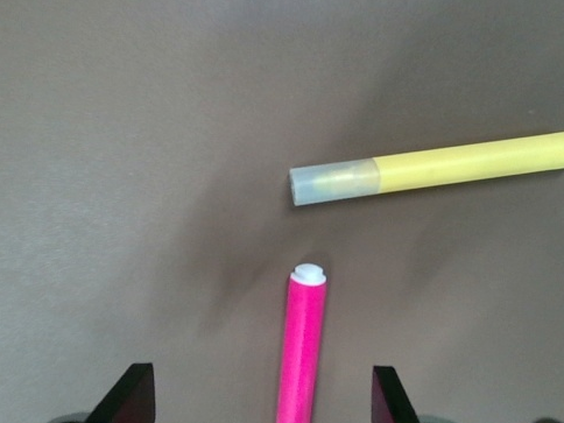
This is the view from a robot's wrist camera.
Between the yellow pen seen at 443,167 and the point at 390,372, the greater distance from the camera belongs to the yellow pen seen at 443,167.
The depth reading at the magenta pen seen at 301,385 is 7.9 inches.
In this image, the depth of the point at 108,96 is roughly 7.0 inches.
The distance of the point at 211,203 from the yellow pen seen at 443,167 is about 3.9 inches.
